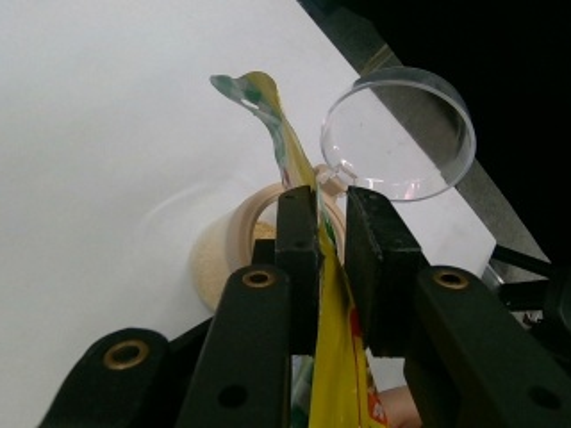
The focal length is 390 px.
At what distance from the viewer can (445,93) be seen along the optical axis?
173 millimetres

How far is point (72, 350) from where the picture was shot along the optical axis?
0.786 feet

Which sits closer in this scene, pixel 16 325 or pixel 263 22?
pixel 16 325

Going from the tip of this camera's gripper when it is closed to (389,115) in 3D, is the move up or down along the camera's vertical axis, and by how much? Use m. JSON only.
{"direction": "up", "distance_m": 0.054}

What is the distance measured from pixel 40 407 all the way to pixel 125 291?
79 millimetres

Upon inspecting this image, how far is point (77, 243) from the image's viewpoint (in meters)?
0.255

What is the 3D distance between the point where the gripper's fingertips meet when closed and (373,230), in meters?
0.027

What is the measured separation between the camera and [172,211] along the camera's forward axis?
0.951ft

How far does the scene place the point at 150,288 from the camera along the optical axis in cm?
27.0

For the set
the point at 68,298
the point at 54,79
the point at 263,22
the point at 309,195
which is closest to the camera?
the point at 309,195

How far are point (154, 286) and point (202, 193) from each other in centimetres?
7.9

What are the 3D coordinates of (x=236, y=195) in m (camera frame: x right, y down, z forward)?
(-0.040, -0.015, 0.318)

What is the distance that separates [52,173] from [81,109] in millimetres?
52

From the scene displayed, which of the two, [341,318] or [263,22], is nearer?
[341,318]

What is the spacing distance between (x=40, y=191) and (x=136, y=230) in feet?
0.211

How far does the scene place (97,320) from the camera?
250 millimetres

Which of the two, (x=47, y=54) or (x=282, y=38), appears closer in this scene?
(x=47, y=54)

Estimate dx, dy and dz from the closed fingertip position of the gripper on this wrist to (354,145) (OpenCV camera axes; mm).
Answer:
(28, -41, 109)

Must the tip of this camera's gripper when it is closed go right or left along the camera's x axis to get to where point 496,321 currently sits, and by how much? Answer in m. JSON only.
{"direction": "right", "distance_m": 0.023}

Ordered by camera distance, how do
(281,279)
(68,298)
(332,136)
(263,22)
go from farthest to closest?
(263,22) > (68,298) > (332,136) > (281,279)

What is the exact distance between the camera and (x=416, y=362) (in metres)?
0.077

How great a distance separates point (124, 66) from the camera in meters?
0.298

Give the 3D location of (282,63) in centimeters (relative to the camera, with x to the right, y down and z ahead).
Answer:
(-0.2, -14.6, 37.4)

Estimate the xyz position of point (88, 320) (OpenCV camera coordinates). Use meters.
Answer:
(-0.126, 0.068, 0.248)

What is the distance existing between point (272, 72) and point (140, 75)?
122mm

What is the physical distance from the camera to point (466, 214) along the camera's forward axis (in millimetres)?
449
